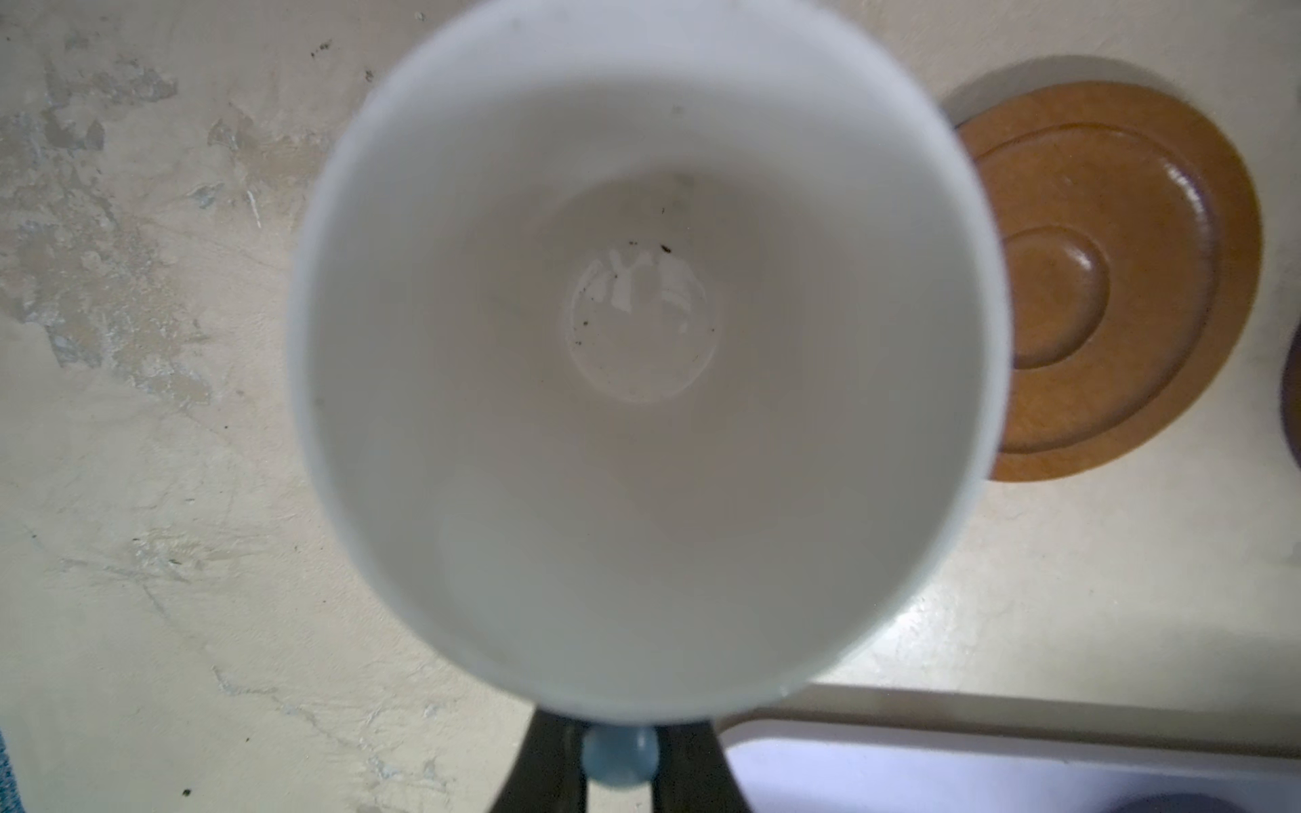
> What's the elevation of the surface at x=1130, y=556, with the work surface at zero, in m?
0.000
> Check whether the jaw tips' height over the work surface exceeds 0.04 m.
yes
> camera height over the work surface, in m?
0.162
